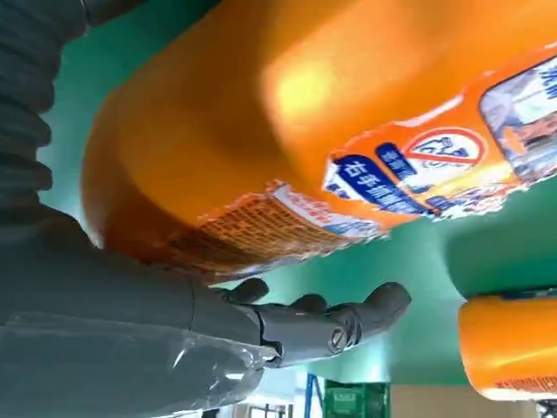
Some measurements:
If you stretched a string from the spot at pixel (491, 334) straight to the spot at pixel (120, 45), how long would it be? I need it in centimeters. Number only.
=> 29
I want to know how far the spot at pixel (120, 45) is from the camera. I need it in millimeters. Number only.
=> 144
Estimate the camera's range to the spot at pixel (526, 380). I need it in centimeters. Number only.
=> 26
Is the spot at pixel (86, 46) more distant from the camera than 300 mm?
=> nope
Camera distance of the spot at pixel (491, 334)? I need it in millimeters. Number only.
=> 263
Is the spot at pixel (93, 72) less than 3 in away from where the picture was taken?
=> nope
